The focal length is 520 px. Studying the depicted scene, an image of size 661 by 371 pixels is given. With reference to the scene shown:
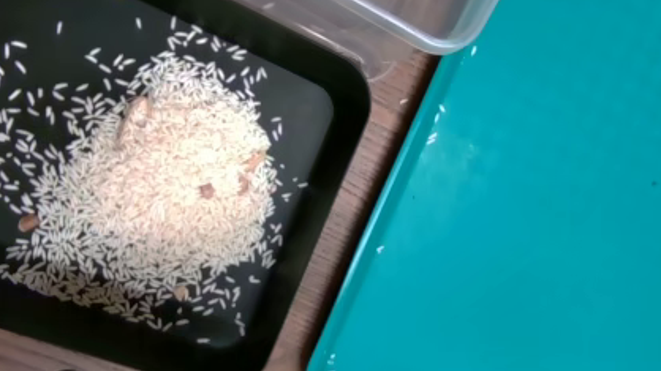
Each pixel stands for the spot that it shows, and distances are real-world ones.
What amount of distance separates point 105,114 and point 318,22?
12.4cm

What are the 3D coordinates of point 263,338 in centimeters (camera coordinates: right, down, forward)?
(-3.9, 9.0, 29.6)

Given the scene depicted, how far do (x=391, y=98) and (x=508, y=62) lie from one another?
0.08 m

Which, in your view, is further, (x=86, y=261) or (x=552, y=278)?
(x=552, y=278)

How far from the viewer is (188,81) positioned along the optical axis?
0.29 meters

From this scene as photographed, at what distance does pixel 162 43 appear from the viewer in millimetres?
285

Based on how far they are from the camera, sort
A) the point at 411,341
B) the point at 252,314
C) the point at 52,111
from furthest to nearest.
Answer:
the point at 411,341 > the point at 252,314 > the point at 52,111

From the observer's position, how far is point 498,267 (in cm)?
33.6

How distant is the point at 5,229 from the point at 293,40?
18.2 cm

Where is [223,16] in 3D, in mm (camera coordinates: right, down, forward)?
(-56, -89, 278)

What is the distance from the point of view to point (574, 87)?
1.132 feet

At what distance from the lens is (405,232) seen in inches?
12.65

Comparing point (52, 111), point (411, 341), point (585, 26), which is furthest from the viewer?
point (585, 26)

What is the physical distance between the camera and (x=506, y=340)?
1.112 ft

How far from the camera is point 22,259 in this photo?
273 mm

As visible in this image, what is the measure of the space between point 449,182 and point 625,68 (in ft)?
0.50

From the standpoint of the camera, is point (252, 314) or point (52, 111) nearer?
point (52, 111)

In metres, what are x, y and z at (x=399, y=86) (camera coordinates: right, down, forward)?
(0.042, -0.061, 0.320)

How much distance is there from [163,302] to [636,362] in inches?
13.12

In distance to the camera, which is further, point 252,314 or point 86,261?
point 252,314

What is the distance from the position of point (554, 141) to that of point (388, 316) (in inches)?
6.34

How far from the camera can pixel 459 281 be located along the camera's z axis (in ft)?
1.08

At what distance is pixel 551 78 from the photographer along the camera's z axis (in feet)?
1.12
